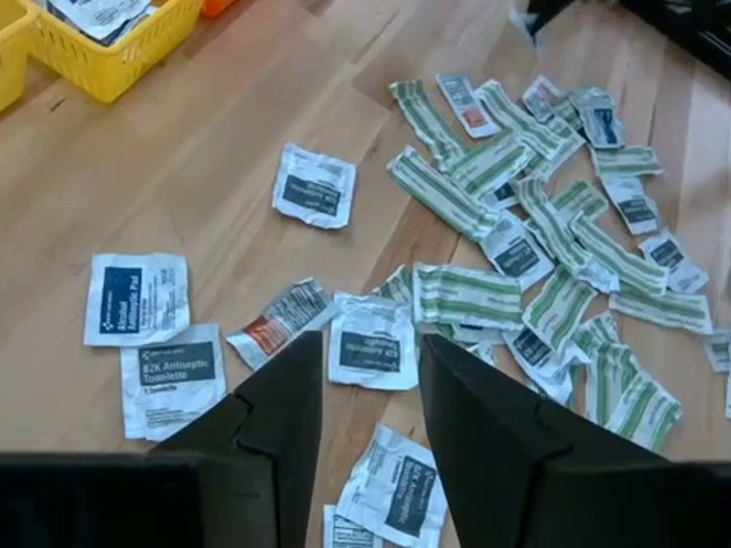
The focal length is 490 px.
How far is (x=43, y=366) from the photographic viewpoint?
8.64 inches

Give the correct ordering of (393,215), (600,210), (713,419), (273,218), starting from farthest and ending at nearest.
(600,210) → (713,419) → (393,215) → (273,218)

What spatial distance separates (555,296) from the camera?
360 millimetres

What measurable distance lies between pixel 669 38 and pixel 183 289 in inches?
25.72

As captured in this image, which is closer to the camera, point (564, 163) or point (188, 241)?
point (188, 241)

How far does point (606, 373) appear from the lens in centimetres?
34.8

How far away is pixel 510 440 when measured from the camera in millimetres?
65

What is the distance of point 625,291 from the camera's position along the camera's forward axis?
1.283 feet

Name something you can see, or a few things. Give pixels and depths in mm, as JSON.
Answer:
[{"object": "square packets", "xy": [151, 326], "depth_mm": 246}]

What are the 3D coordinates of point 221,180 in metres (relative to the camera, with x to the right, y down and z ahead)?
(-0.089, -0.058, 0.299)

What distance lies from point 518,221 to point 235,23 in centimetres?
25.6

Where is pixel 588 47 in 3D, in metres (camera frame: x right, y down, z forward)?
(0.234, -0.238, 0.537)

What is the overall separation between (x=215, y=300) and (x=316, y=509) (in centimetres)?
12.0

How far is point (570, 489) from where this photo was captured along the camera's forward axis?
0.176 feet

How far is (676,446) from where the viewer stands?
1.138 feet

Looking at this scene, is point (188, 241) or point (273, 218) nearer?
point (188, 241)

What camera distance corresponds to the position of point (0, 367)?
0.212m

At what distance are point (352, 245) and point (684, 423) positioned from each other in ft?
0.872
